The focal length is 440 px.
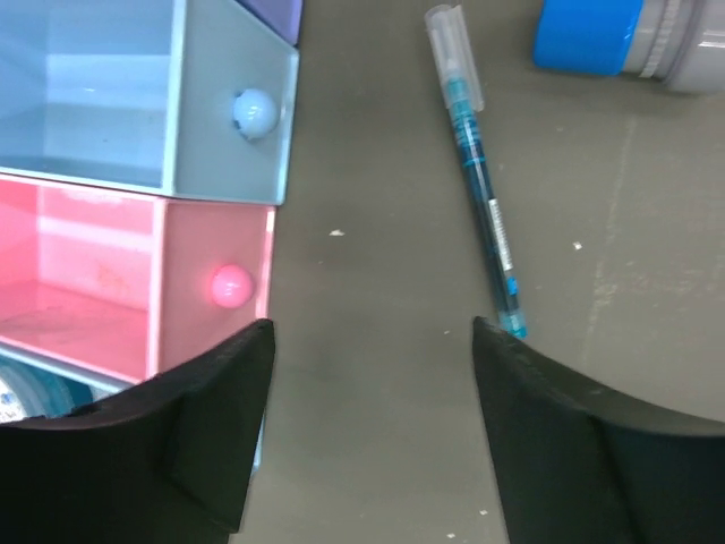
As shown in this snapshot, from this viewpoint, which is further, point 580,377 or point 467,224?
point 467,224

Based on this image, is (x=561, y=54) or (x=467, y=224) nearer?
(x=561, y=54)

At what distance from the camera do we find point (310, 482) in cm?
23.4

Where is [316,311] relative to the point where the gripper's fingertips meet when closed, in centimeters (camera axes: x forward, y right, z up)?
(7.2, -2.7, 0.0)

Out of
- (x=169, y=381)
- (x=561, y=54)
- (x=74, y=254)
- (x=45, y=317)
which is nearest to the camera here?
(x=169, y=381)

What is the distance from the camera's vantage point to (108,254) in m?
0.257

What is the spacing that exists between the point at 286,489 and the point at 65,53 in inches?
10.77

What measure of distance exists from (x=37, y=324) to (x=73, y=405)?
2.09 inches

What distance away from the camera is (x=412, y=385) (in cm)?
20.9

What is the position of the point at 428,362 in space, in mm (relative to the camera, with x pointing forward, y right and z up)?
(206, 28, -41)

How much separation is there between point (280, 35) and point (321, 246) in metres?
0.094

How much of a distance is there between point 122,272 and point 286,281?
0.105 m

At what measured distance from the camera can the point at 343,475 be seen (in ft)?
0.744

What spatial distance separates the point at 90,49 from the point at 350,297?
201mm

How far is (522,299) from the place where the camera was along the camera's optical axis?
0.189 m

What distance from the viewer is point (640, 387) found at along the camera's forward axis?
0.584 ft

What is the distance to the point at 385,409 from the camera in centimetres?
21.5

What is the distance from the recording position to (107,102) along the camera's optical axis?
24.6cm

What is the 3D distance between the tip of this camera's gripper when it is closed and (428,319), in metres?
0.060

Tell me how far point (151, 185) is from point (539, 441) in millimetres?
234

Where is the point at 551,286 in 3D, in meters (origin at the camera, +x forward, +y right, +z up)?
(0.185, 0.077, -0.006)

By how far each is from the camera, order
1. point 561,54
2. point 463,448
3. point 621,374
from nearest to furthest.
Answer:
point 561,54 → point 621,374 → point 463,448

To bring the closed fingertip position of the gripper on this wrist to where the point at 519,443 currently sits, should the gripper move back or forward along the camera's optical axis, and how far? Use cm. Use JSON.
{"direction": "back", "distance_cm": 5.1}

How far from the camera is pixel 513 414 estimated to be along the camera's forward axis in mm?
102

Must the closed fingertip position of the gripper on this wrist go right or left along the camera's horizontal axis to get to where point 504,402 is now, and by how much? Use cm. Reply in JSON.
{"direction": "right", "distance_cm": 3.3}

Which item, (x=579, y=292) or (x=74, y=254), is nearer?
(x=579, y=292)

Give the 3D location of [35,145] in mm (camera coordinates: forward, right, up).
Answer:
(258, -196, 75)
